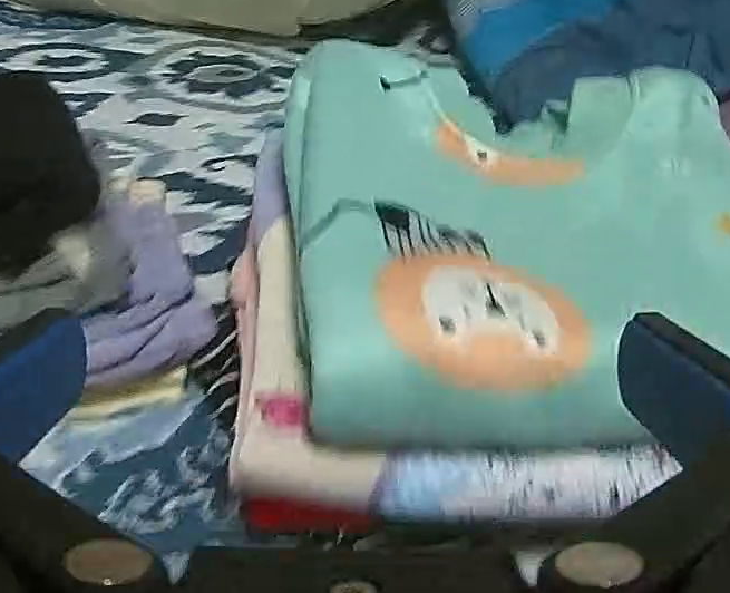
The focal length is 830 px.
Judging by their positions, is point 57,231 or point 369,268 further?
point 57,231

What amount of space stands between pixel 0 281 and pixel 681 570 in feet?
1.040

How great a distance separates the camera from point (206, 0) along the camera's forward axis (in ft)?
2.296

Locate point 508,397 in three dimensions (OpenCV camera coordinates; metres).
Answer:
(0.044, 0.032, 0.256)

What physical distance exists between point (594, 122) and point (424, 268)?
13.9cm

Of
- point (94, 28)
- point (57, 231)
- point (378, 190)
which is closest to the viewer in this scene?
point (378, 190)

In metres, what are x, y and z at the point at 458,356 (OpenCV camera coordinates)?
(0.028, 0.018, 0.252)

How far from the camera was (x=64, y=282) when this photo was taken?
33.7 centimetres

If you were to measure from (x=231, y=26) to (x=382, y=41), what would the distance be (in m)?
0.165

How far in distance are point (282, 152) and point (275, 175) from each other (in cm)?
1.5

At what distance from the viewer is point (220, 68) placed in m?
0.702

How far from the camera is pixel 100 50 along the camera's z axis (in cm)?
68.9

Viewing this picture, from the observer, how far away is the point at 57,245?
332 mm

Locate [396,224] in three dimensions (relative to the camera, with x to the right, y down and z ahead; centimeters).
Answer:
(1.0, -2.4, 28.0)

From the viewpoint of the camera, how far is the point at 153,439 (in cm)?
38.4

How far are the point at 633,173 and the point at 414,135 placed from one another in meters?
0.093

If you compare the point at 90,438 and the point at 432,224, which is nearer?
the point at 432,224

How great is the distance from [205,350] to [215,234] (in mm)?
137

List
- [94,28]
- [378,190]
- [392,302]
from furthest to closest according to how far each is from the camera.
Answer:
[94,28], [378,190], [392,302]

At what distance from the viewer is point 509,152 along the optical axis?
34.2 centimetres

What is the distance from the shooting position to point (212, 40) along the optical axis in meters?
0.747

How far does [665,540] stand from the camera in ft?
0.231

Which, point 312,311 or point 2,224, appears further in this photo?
point 2,224
